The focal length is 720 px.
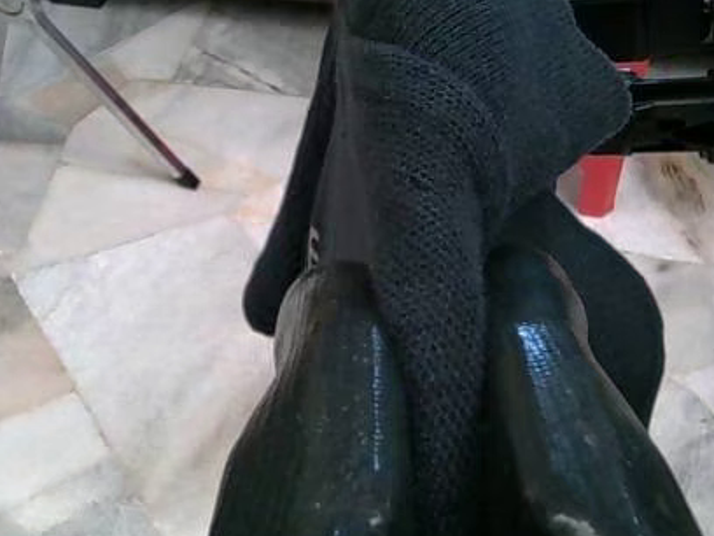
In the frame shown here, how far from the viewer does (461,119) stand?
0.262ft

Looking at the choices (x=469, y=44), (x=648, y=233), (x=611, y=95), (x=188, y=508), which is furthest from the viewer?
(x=648, y=233)

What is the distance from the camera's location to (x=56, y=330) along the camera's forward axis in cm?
100.0

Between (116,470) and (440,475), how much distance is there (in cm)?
89.9

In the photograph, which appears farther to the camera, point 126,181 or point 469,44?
point 126,181

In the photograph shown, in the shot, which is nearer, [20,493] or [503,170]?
[503,170]

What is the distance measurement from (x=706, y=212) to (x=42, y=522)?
1.067 metres

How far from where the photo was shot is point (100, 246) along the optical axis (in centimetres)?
108.7

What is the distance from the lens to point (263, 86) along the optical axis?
1.304 metres

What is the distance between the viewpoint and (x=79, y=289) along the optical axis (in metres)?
1.039

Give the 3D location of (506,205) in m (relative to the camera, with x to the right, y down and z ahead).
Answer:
(0.018, -0.007, 0.084)

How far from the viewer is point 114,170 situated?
1.180 metres

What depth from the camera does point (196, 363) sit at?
96.5 cm

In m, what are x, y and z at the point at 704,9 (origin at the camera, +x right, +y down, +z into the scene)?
(0.096, -0.071, 0.190)

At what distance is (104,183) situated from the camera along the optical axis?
1164 mm

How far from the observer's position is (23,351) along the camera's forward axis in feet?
3.216

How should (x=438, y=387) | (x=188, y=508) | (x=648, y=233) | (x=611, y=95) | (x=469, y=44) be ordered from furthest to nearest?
(x=648, y=233) → (x=188, y=508) → (x=611, y=95) → (x=469, y=44) → (x=438, y=387)

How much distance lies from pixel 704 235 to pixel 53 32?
1024 millimetres

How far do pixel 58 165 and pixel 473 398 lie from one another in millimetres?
1248

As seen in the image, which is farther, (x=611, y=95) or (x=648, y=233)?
(x=648, y=233)

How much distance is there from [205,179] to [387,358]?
114.0 centimetres

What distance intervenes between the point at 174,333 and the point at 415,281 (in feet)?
3.160

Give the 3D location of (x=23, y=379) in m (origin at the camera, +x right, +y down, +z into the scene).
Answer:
(-0.446, 0.149, 0.955)
